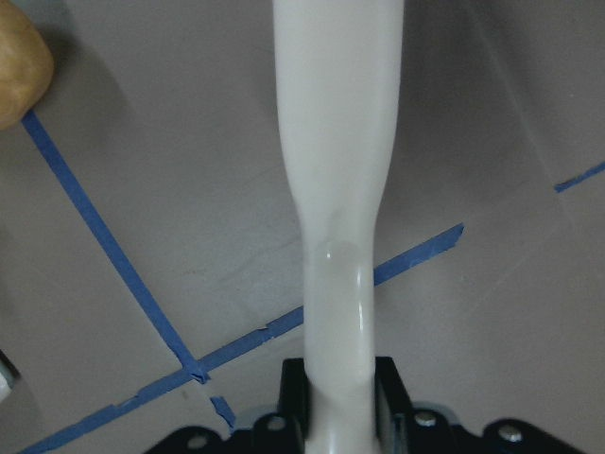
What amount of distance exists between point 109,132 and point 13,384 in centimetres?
17.9

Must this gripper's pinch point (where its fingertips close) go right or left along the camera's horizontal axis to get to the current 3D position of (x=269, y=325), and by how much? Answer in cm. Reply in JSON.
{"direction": "left", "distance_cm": 3.3}

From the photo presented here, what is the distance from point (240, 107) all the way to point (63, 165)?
0.107 metres

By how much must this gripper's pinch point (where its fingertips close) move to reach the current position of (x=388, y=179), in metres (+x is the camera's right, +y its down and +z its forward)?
(0.035, -0.084, 0.084)

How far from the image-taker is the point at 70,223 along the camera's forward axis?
258 millimetres

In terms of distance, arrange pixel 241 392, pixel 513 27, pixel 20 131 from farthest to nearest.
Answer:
pixel 241 392 → pixel 20 131 → pixel 513 27

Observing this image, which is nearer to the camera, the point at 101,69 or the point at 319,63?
the point at 319,63

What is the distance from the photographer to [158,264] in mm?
261

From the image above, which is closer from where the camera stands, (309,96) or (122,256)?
(309,96)

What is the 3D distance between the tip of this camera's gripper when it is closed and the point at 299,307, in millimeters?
105

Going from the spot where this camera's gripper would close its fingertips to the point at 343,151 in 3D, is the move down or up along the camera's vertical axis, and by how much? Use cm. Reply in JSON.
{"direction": "up", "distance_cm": 8.3}

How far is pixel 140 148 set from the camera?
246 millimetres

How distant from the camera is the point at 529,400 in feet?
0.885

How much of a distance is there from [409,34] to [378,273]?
0.131 m

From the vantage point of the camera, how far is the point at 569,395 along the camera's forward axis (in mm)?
268

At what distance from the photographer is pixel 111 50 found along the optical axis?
235mm

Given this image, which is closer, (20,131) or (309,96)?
(309,96)

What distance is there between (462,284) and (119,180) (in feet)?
0.676

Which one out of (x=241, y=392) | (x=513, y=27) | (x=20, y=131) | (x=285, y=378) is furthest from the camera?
(x=241, y=392)

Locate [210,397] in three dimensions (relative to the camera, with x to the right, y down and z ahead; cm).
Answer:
(-6.0, 10.8, 27.9)

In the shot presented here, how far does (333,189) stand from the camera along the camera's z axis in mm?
149

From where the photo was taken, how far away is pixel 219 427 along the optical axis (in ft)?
0.931

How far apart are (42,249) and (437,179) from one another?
0.234 meters

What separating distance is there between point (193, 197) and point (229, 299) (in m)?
0.065

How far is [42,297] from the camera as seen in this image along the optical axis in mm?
269

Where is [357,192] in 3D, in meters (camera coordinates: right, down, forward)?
(0.018, -0.012, 0.149)

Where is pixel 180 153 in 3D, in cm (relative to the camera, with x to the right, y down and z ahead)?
(-7.0, -4.1, 24.6)
